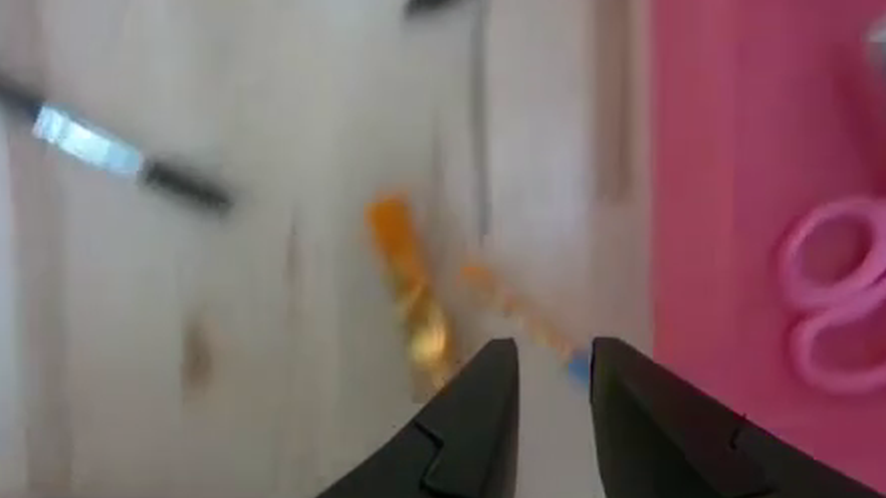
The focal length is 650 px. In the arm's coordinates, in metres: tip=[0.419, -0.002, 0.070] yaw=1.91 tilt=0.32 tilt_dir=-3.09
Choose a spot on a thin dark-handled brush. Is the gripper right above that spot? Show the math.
Thin dark-handled brush: pixel (61, 129)
Spot straight below the gripper: (509, 304)
Gap right in the image ≈ -0.122 m
Gap up in the image ≈ 0.049 m
Image right, in the arm's axes = (cos(yaw), sin(yaw)) = (cos(1.91), sin(1.91)) = (-0.333, 0.943)
Image up, in the arm's axes = (-sin(yaw), cos(yaw)) = (-0.943, -0.333)
Move = gap right × image right + gap up × image up = -0.122 × (-0.333, 0.943) + 0.049 × (-0.943, -0.333) = (-0.006, -0.131) m
New position = tip + move = (0.419, -0.002) + (-0.006, -0.131) = (0.413, -0.133) m
Length of the move = √((-0.006)² + (-0.131)²) = 0.131 m
Lined up (within 0.02 m)? 0.131 ≥ 0.02, so no
